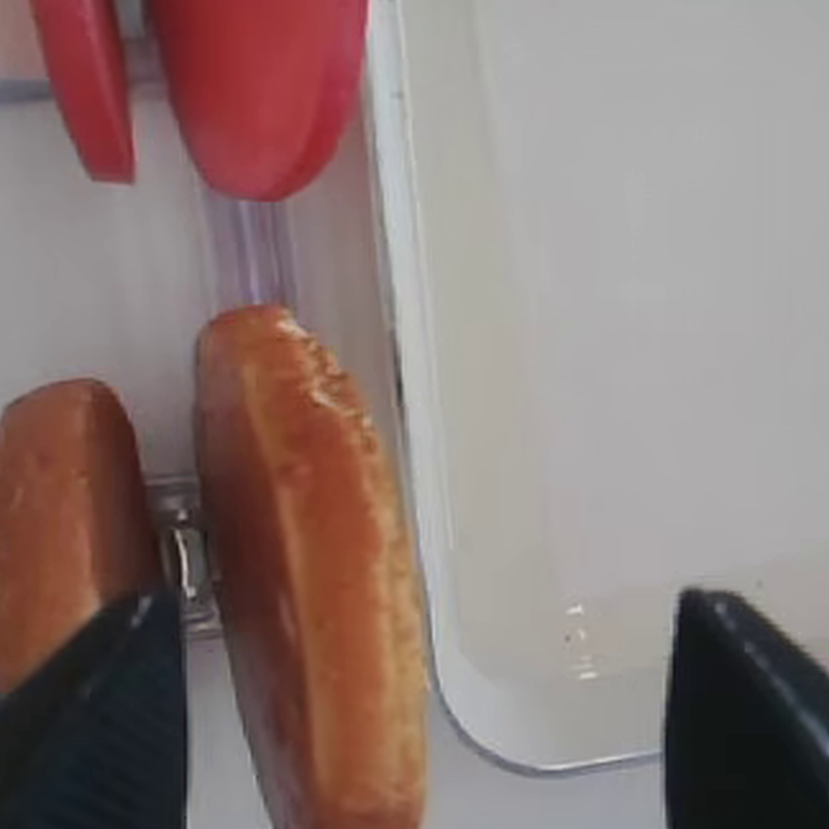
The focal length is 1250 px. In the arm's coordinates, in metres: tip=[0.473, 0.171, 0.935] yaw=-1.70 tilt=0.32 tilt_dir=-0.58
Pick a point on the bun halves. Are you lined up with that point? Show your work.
Bun halves: pixel (310, 574)
Where the gripper would land: (364, 513)
Offset right in the image ≈ -0.008 m
Offset up in the image ≈ -0.008 m
Image right, in the arm's axes = (cos(yaw), sin(yaw)) = (cos(-1.70), sin(-1.70)) = (-0.129, -0.992)
Image up, in the arm's axes = (-sin(yaw), cos(yaw)) = (0.992, -0.129)
Move = offset right · image right + offset up · image up = -0.008 · (-0.129, -0.992) + (-0.008) · (0.992, -0.129) = (-0.007, 0.009) m
Target = tip + move = (0.473, 0.171) + (-0.007, 0.009) = (0.466, 0.180) m
Distance to move = √((-0.007)² + 0.009²) = 0.011 m
Lined up (within 0.02 m)? 0.011 < 0.02, so yes
